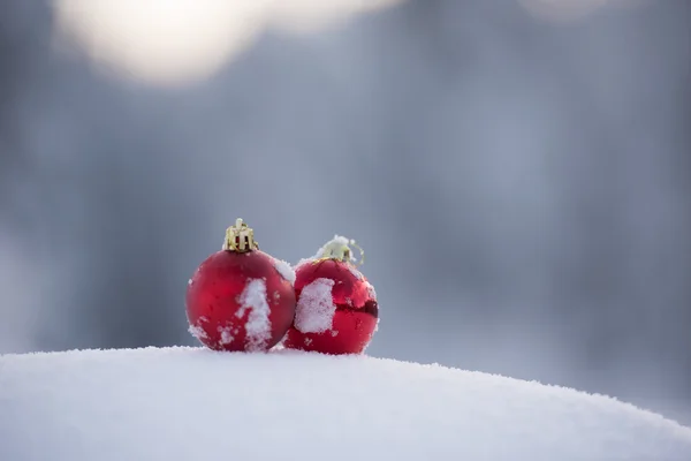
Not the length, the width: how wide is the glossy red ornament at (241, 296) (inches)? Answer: 2.3 inches or so.
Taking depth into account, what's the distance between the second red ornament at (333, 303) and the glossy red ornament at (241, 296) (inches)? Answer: Straight line: 2.1 inches.
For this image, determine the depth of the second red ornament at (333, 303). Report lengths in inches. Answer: The second red ornament at (333, 303) sits about 22.8 inches away.
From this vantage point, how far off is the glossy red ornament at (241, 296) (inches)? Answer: Around 21.9 inches.
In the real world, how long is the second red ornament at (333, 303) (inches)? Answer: Roughly 2.6 inches at its longest.
